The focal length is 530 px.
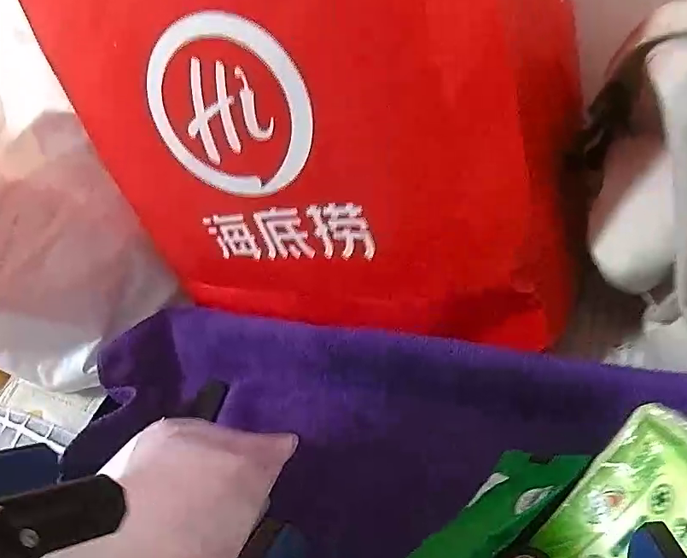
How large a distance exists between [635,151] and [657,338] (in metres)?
0.09

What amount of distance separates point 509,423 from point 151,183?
21.4 centimetres

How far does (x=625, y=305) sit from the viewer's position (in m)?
0.24

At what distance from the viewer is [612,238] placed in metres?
0.19

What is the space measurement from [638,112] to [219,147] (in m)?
0.18

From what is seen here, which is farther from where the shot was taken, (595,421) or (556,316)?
(556,316)

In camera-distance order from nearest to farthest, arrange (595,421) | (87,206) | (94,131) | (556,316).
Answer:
(595,421) < (556,316) < (94,131) < (87,206)

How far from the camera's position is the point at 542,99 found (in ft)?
0.58

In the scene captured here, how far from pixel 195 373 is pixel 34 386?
0.21 metres

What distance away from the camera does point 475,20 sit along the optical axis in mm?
144

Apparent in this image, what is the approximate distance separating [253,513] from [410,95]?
0.16 meters

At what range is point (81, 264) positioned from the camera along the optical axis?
12.33 inches

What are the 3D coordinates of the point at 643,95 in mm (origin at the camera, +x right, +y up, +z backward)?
(117, 83, -184)

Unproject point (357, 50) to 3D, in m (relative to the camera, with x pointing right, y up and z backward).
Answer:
(0.001, 0.077, -0.165)

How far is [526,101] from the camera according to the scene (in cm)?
16.4

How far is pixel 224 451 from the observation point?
0.708 feet

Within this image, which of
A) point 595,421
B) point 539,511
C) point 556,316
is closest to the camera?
point 539,511

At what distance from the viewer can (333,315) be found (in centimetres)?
26.3

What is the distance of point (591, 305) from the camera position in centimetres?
25.3

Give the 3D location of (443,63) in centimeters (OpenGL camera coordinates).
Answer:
(2.8, 7.0, -15.6)

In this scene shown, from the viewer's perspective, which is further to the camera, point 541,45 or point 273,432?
point 273,432

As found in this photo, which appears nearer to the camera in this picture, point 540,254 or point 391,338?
point 540,254

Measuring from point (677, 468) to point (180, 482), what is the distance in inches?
7.39
